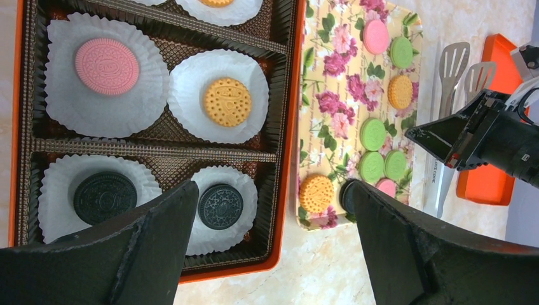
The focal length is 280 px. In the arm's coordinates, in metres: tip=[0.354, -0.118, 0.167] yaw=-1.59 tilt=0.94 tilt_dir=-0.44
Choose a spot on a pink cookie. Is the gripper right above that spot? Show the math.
Pink cookie: at (105, 60)
Where the gripper would land: (207, 167)
Gap right in the picture ≈ -0.083 m
Gap up in the picture ≈ 0.090 m
Picture right, in the arm's axes = (cos(yaw), sin(yaw)) = (cos(-1.59), sin(-1.59)) = (-0.019, -1.000)
Picture up, in the arm's axes = (-sin(yaw), cos(yaw)) = (1.000, -0.019)
Move = gap right * picture right + gap up * picture up = -0.083 * (-0.019, -1.000) + 0.090 * (1.000, -0.019) = (0.092, 0.081) m
New position = tip + move = (0.354, -0.118) + (0.092, 0.081) = (0.446, -0.037) m
Distance to move = sqrt(0.092^2 + 0.081^2) = 0.123 m
Lined up (within 0.02 m)? 0.123 >= 0.02, so no
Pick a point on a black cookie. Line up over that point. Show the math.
Black cookie: at (105, 193)
Where the gripper would land: (207, 167)
Gap right in the picture ≈ -0.085 m
Gap up in the picture ≈ -0.018 m
Picture right, in the arm's axes = (cos(yaw), sin(yaw)) = (cos(-1.59), sin(-1.59)) = (-0.019, -1.000)
Picture up, in the arm's axes = (-sin(yaw), cos(yaw)) = (1.000, -0.019)
Move = gap right * picture right + gap up * picture up = -0.085 * (-0.019, -1.000) + (-0.018) * (1.000, -0.019) = (-0.016, 0.085) m
New position = tip + move = (0.354, -0.118) + (-0.016, 0.085) = (0.338, -0.033) m
Distance to move = sqrt((-0.016)^2 + 0.085^2) = 0.086 m
Already lined up (within 0.02 m)? 0.086 >= 0.02, so no
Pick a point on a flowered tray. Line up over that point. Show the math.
Flowered tray: at (347, 75)
Where the gripper would land: (207, 167)
Gap right in the picture ≈ 0.188 m
Gap up in the picture ≈ 0.111 m
Picture right, in the arm's axes = (cos(yaw), sin(yaw)) = (cos(-1.59), sin(-1.59)) = (-0.019, -1.000)
Picture up, in the arm's axes = (-sin(yaw), cos(yaw)) = (1.000, -0.019)
Move = gap right * picture right + gap up * picture up = 0.188 * (-0.019, -1.000) + 0.111 * (1.000, -0.019) = (0.107, -0.190) m
New position = tip + move = (0.354, -0.118) + (0.107, -0.190) = (0.461, -0.308) m
Distance to move = sqrt(0.107^2 + (-0.190)^2) = 0.218 m
Already lined up (within 0.02 m)? 0.218 >= 0.02, so no
